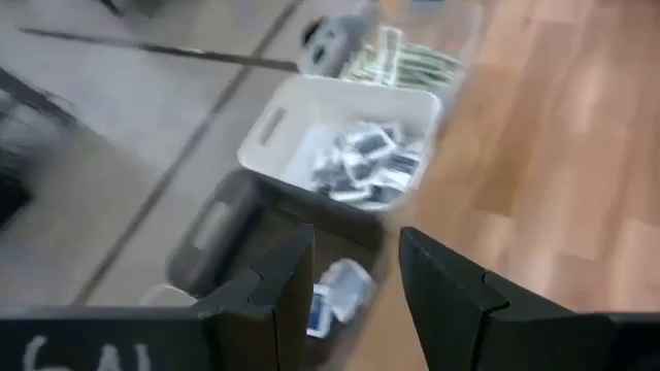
right shift needed to reach the dark bin seen at (223, 242)? True or false?
False
In gripper-forward terms, how far away is the dark bin seen at (223, 242) from the tips? Measure in inches.
9.7 inches
